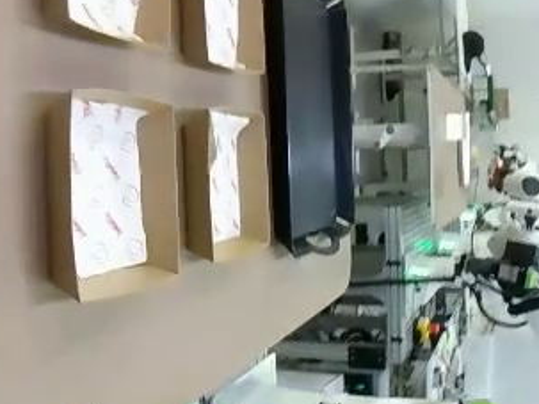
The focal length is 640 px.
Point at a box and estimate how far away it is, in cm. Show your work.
Position in the image: (155, 127)
Endpoints: (109, 90), (117, 295)
Apparent span = sqrt((117 - 109)**2 + (295 - 90)**2) = 205 px
True span ~ 15.5 cm
Depth = focal length * true span / apparent span = 640 * 15.5 / 205 = 48.4 cm
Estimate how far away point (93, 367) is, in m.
0.47
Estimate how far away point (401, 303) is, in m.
2.48
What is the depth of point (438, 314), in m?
2.75
